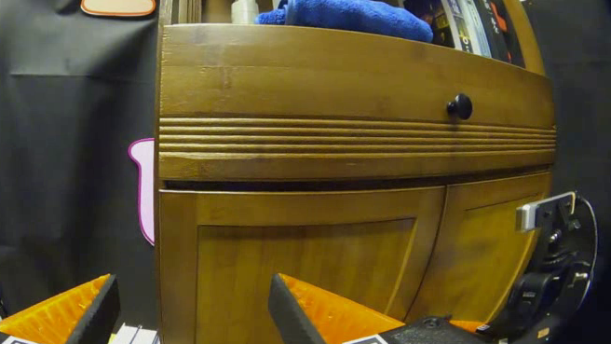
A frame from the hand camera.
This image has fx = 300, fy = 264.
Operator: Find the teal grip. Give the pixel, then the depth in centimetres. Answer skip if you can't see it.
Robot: skip
